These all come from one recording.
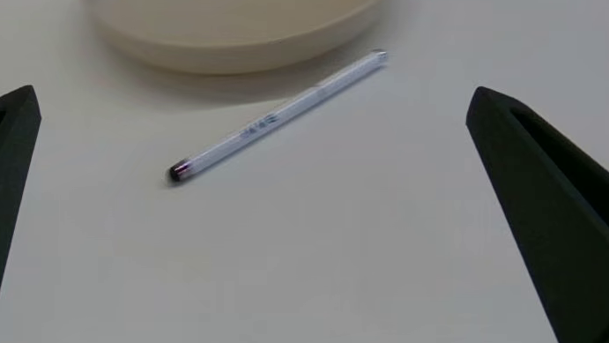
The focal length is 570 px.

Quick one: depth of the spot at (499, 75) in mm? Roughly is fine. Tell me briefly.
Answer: 318 millimeters.
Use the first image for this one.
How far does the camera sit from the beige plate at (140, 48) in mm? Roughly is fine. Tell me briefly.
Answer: It's 293 millimeters away.
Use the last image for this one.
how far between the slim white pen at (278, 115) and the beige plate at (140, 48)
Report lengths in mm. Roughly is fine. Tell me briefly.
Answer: I get 83 millimeters.
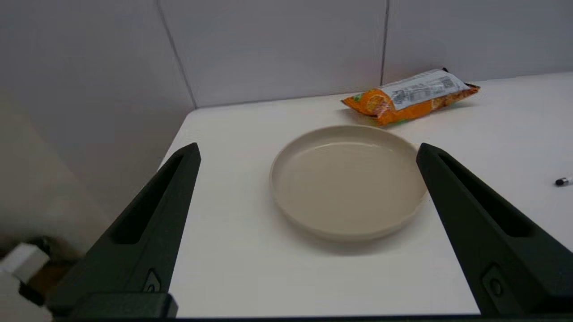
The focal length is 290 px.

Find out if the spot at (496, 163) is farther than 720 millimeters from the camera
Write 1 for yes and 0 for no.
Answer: 0
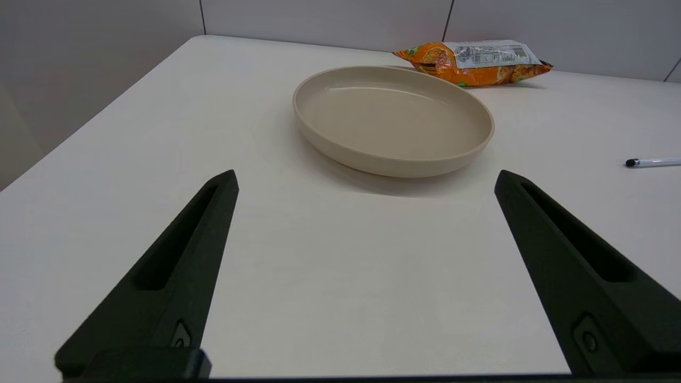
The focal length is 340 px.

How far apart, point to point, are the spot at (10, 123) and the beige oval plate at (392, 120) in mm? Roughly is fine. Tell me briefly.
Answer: They're about 774 millimeters apart.
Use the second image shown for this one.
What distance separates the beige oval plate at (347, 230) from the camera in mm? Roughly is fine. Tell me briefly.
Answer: Maybe 339 millimeters.
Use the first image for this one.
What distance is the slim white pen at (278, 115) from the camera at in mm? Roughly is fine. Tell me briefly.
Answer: Estimated at 293 millimeters.
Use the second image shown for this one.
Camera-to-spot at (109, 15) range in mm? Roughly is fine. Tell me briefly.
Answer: Maybe 500 millimeters.
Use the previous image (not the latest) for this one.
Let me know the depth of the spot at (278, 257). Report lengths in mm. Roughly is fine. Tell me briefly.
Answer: Roughly 334 millimeters.
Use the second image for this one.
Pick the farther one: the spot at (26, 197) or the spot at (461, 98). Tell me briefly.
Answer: I'd go with the spot at (26, 197).
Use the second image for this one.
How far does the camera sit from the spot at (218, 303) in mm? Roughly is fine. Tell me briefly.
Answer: Approximately 302 millimeters.
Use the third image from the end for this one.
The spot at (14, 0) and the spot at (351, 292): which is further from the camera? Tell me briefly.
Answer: The spot at (14, 0), by depth.
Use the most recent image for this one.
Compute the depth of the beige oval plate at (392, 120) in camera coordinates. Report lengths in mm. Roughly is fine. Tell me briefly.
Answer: 387 millimeters, roughly.
